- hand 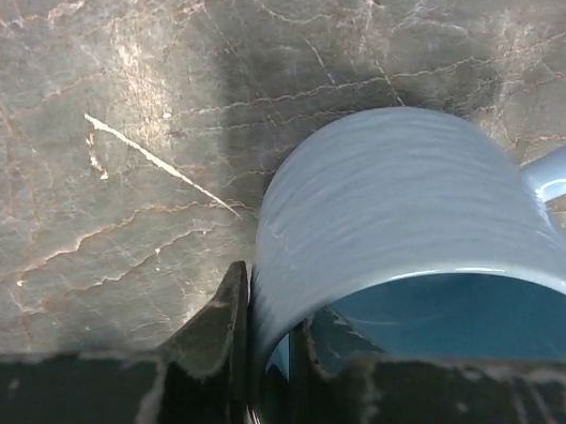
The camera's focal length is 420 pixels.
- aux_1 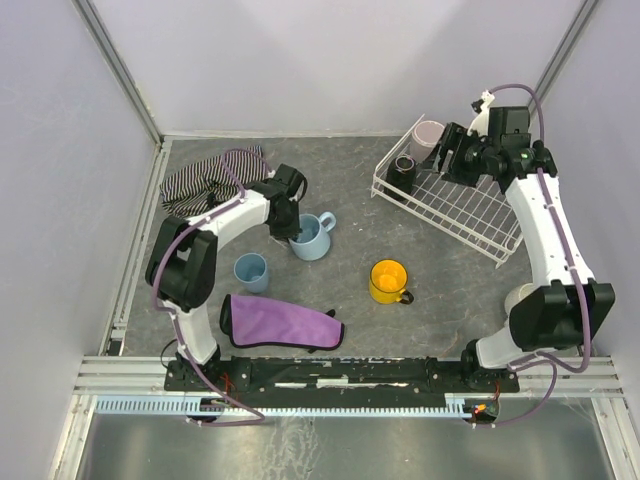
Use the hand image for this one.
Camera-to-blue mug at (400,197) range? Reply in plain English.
I'd say 4.0 inches.
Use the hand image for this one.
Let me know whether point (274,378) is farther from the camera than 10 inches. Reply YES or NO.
NO
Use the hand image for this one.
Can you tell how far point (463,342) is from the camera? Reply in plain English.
Roughly 5.9 inches from the viewpoint.
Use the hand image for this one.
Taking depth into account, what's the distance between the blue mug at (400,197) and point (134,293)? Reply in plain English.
Straight line: 5.4 inches.
